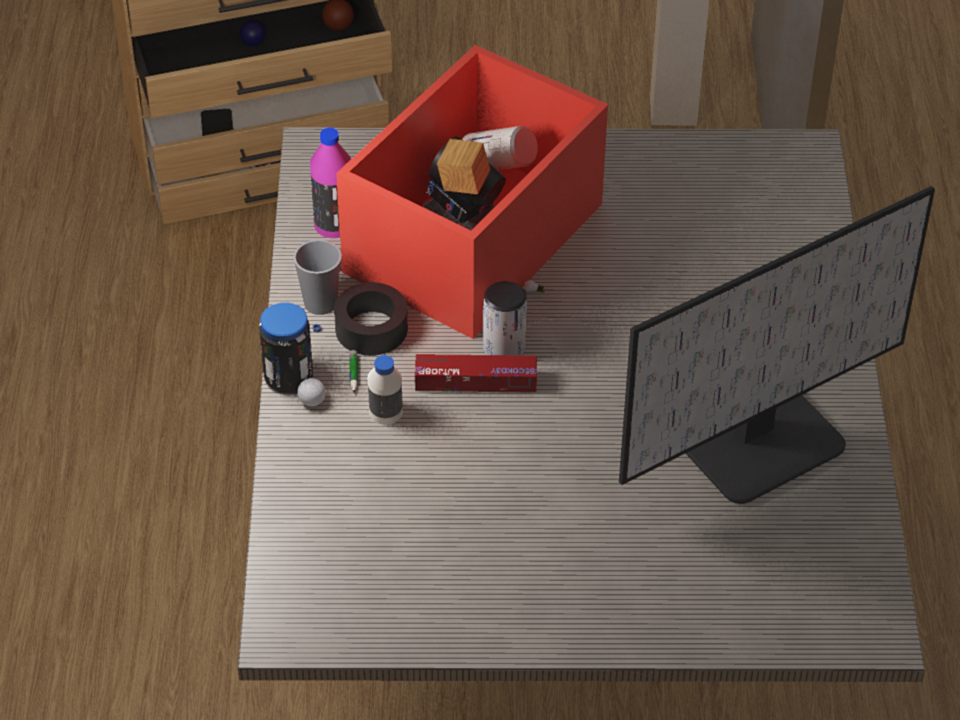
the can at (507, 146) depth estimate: 3.8 meters.
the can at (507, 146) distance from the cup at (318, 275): 0.4 meters.
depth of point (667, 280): 3.8 meters.
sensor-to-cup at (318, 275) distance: 3.6 meters.
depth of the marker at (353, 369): 3.6 meters.
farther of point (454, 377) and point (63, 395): Point (63, 395).
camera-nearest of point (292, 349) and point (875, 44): Point (292, 349).
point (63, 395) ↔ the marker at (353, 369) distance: 1.2 meters.
